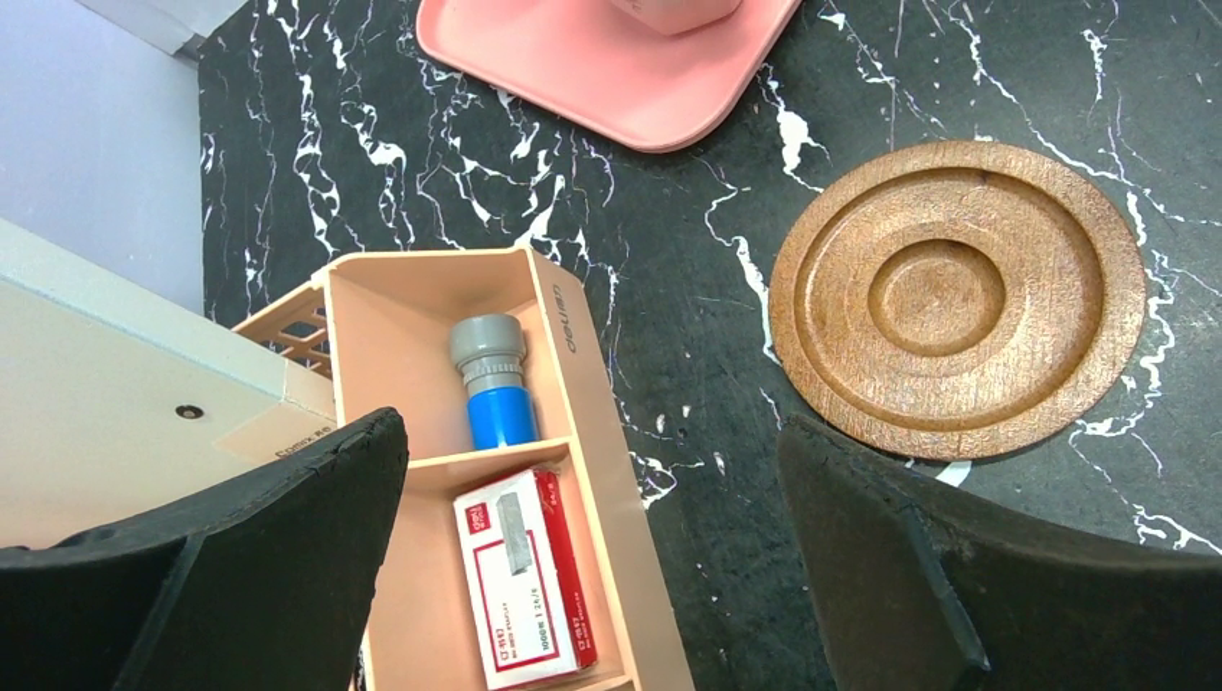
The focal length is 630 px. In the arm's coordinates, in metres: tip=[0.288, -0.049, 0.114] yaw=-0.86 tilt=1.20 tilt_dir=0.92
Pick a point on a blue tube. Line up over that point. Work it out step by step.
Blue tube: pixel (497, 409)
Where the gripper would land: (715, 462)
Offset right in the picture ≈ -0.082 m
Offset up in the picture ≈ 0.022 m
Picture right, in the arm's axes = (cos(yaw), sin(yaw)) = (cos(-0.86), sin(-0.86)) = (0.652, -0.758)
Picture up, in the arm's axes = (-sin(yaw), cos(yaw)) = (0.758, 0.652)
Move = offset right × picture right + offset up × picture up = -0.082 × (0.652, -0.758) + 0.022 × (0.758, 0.652) = (-0.037, 0.076) m
Goal = tip + move = (0.288, -0.049) + (-0.037, 0.076) = (0.251, 0.027) m
Length of the move = √((-0.037)² + 0.076²) = 0.085 m
Lined up to begin with (within 0.02 m)? 0.085 ≥ 0.02, so no
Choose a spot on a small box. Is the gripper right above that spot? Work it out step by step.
Small box: pixel (528, 605)
Where the gripper would land: (715, 462)
Offset right in the picture ≈ -0.056 m
Offset up in the picture ≈ -0.050 m
Picture right, in the arm's axes = (cos(yaw), sin(yaw)) = (cos(-0.86), sin(-0.86)) = (0.652, -0.758)
Picture up, in the arm's axes = (-sin(yaw), cos(yaw)) = (0.758, 0.652)
Move = offset right × picture right + offset up × picture up = -0.056 × (0.652, -0.758) + (-0.050) × (0.758, 0.652) = (-0.074, 0.010) m
Goal = tip + move = (0.288, -0.049) + (-0.074, 0.010) = (0.214, -0.039) m
Length of the move = √((-0.074)² + 0.010²) = 0.075 m
Lined up (within 0.02 m)? 0.075 ≥ 0.02, so no
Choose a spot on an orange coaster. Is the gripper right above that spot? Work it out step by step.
Orange coaster: pixel (956, 303)
Where the gripper would land: (715, 462)
Offset right in the picture ≈ 0.087 m
Offset up in the picture ≈ 0.048 m
Picture right, in the arm's axes = (cos(yaw), sin(yaw)) = (cos(-0.86), sin(-0.86)) = (0.652, -0.758)
Picture up, in the arm's axes = (-sin(yaw), cos(yaw)) = (0.758, 0.652)
Move = offset right × picture right + offset up × picture up = 0.087 × (0.652, -0.758) + 0.048 × (0.758, 0.652) = (0.093, -0.035) m
Goal = tip + move = (0.288, -0.049) + (0.093, -0.035) = (0.381, -0.084) m
Length of the move = √(0.093² + (-0.035)²) = 0.099 m
Lined up (within 0.02 m)? 0.099 ≥ 0.02, so no
